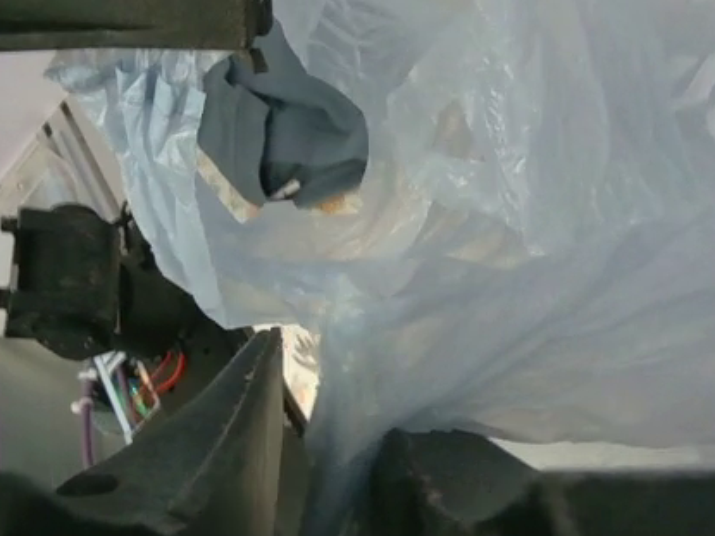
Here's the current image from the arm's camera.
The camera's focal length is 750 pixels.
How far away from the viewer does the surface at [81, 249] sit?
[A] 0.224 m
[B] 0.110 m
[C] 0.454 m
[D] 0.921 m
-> [C]
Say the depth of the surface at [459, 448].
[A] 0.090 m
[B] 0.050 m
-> [A]
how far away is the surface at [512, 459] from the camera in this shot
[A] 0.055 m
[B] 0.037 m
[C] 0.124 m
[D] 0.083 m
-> [D]
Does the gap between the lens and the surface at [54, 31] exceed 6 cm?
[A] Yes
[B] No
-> [A]
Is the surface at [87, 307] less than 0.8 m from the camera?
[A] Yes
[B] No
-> [A]
